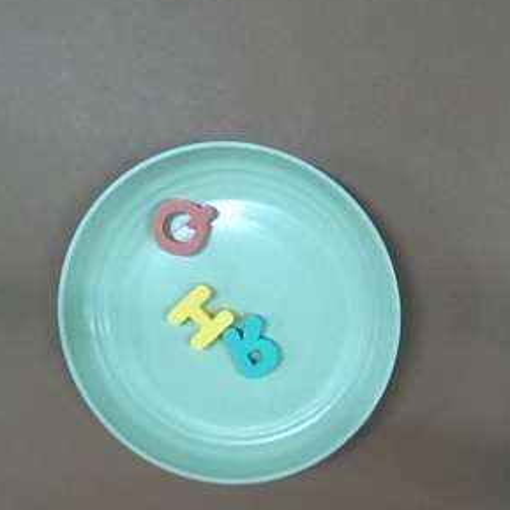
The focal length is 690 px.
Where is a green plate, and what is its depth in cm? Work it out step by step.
Location: (295, 256)
Edge pixels: (59, 313), (399, 313)
Size in pixels = 399 - 59 = 340 px
Physical size ~ 19.7 cm
Distance from the camera = focal length * physical size / size in pixels = 690 * 19.7 / 340 = 40.0 cm
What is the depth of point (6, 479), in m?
0.450
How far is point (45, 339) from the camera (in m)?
0.428
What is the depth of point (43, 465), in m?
0.446
